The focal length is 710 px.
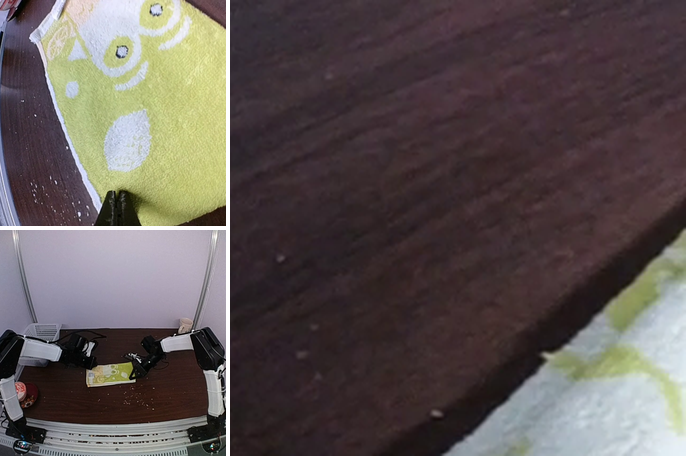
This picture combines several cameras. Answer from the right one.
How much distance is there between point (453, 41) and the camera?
168 millimetres

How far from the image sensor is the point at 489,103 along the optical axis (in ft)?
0.54

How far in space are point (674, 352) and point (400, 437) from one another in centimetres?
5.8

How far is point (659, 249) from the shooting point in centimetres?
16.2

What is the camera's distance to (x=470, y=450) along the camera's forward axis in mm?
133

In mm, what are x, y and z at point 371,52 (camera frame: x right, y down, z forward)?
(-20, -41, 162)

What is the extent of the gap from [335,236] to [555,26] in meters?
0.08

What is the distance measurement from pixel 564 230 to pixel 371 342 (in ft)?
0.16

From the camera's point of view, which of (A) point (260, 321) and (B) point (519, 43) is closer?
(A) point (260, 321)

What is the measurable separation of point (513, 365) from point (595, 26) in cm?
9.3

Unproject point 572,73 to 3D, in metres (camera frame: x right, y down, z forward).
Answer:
(0.028, -0.039, 0.174)

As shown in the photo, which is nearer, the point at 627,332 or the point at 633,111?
the point at 627,332

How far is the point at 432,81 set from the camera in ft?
0.54

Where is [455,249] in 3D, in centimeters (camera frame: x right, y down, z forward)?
(0.0, 0.4, 15.0)

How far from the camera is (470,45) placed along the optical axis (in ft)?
0.56

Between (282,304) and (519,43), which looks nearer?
(282,304)

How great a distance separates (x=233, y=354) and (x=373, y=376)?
0.091 ft

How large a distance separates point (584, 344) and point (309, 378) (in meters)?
0.06

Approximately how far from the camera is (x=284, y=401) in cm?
13.1

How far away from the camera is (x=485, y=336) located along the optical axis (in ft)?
0.48

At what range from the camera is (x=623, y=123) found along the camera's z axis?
0.17m
